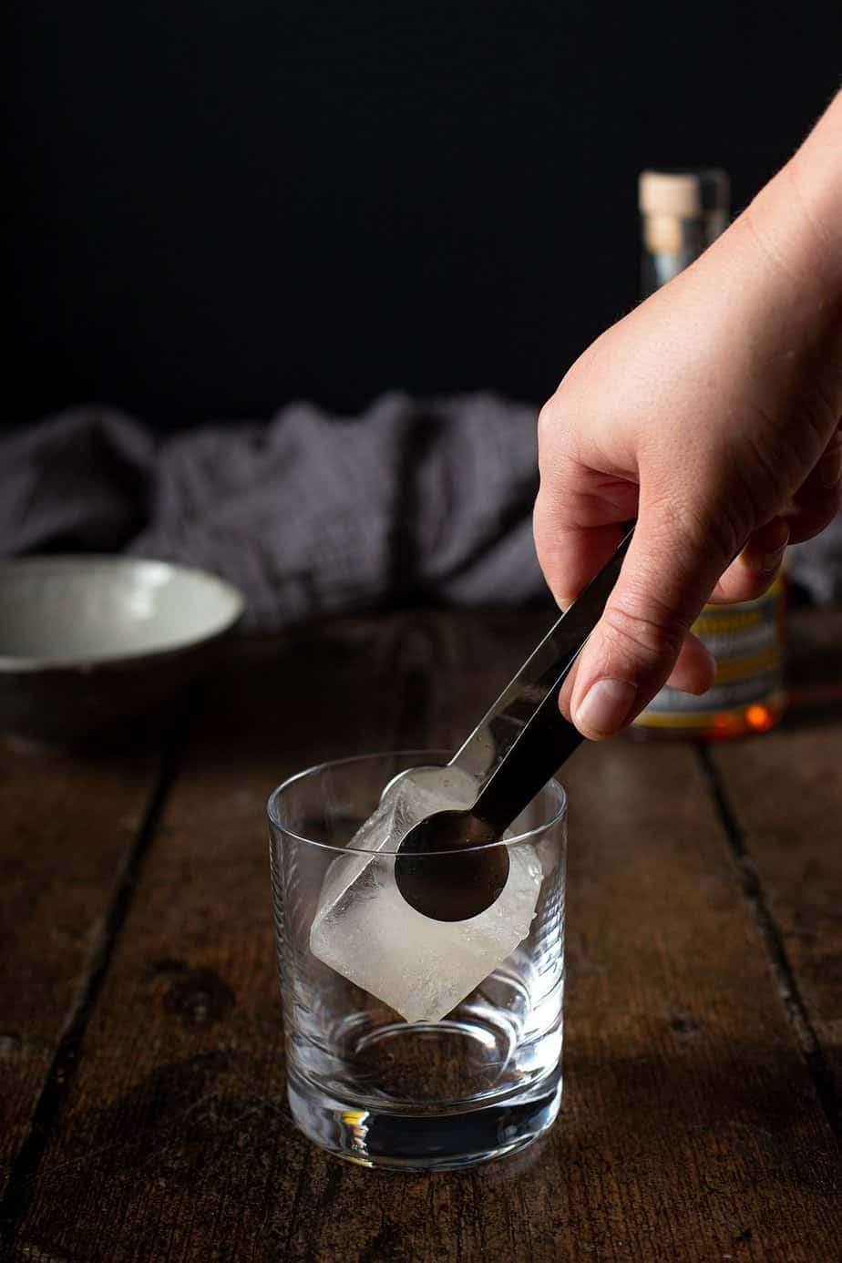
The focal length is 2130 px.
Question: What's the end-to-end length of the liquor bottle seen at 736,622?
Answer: 23.3 cm

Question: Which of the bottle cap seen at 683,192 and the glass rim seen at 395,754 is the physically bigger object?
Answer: the glass rim

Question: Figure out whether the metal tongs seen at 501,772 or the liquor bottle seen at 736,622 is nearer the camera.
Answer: the metal tongs

